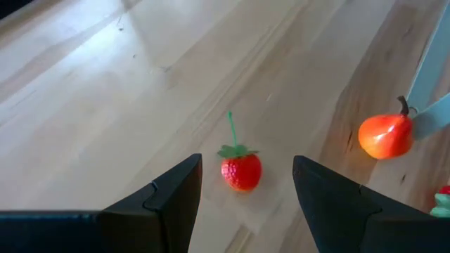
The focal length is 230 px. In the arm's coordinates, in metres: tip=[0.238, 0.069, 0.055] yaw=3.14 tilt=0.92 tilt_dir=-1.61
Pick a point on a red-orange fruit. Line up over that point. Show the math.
Red-orange fruit: pixel (385, 135)
Where the gripper would land: (238, 196)
Gap right in the picture ≈ 0.094 m
Gap up in the picture ≈ 0.032 m
Picture right, in the arm's axes = (cos(yaw), sin(yaw)) = (cos(3.14), sin(3.14)) = (-1.000, 0.002)
Picture up, in the arm's axes = (-sin(yaw), cos(yaw)) = (-0.002, -1.000)
Move = gap right * picture right + gap up * picture up = 0.094 * (-1.000, 0.002) + 0.032 * (-0.002, -1.000) = (-0.094, -0.032) m
Goal = tip + move = (0.238, 0.069) + (-0.094, -0.032) = (0.144, 0.037) m
Distance to move = sqrt((-0.094)^2 + (-0.032)^2) = 0.099 m
Lined up to begin with (within 0.02 m)? 0.099 >= 0.02, so no
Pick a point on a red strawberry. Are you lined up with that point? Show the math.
Red strawberry: pixel (241, 171)
Where the gripper would land: (238, 196)
Gap right in the picture ≈ 0.001 m
Gap up in the picture ≈ 0.013 m
Picture right, in the arm's axes = (cos(yaw), sin(yaw)) = (cos(3.14), sin(3.14)) = (-1.000, 0.002)
Picture up, in the arm's axes = (-sin(yaw), cos(yaw)) = (-0.002, -1.000)
Move = gap right * picture right + gap up * picture up = 0.001 * (-1.000, 0.002) + 0.013 * (-0.002, -1.000) = (-0.001, -0.013) m
Goal = tip + move = (0.238, 0.069) + (-0.001, -0.013) = (0.237, 0.056) m
Distance to move = sqrt((-0.001)^2 + (-0.013)^2) = 0.013 m
Lined up (within 0.02 m)? 0.013 < 0.02, so yes
